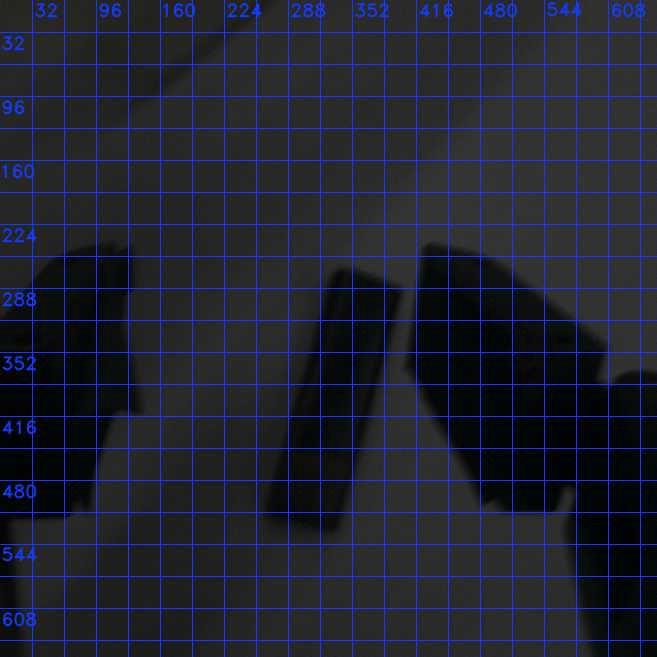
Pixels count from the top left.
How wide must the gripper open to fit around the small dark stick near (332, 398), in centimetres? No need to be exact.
2

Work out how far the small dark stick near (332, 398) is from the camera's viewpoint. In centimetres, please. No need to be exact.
14

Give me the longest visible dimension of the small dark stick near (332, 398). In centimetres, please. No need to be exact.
6

